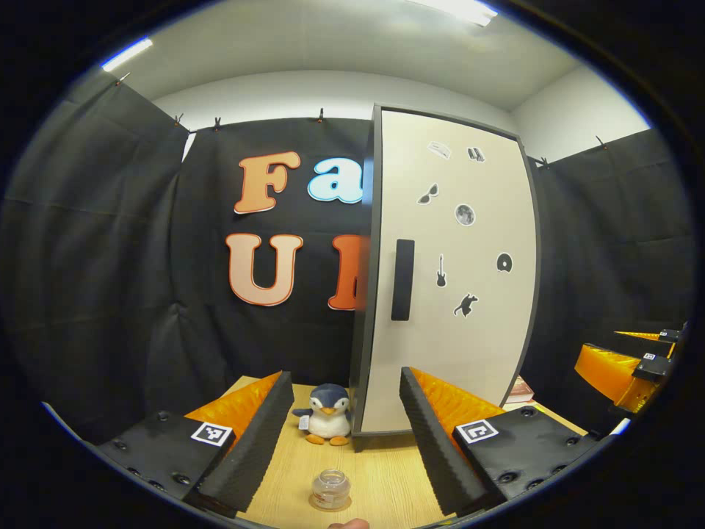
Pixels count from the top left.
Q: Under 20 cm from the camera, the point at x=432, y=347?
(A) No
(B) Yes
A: A
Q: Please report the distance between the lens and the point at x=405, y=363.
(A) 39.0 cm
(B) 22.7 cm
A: A
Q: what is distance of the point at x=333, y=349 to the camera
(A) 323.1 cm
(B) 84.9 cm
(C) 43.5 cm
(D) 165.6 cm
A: B
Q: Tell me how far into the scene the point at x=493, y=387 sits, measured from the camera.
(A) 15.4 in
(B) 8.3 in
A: A
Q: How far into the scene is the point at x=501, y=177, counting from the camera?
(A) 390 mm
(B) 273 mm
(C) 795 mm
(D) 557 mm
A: A
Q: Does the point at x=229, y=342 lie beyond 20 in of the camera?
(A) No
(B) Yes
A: B
